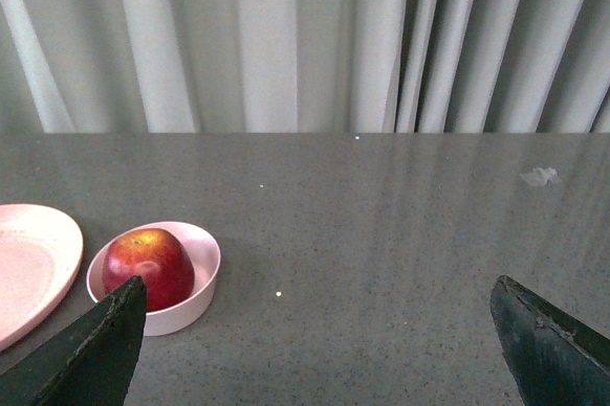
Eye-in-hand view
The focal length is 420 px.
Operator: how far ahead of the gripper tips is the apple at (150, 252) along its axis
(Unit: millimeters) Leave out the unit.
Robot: 205
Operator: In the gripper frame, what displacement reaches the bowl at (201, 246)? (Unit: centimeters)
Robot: left by 9.2, then down by 18.7, then forward by 26.3
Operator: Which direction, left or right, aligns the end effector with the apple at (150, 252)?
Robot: left
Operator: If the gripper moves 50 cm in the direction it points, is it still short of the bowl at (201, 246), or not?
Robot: No.
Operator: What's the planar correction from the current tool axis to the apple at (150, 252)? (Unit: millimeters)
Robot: left by 122, then down by 150
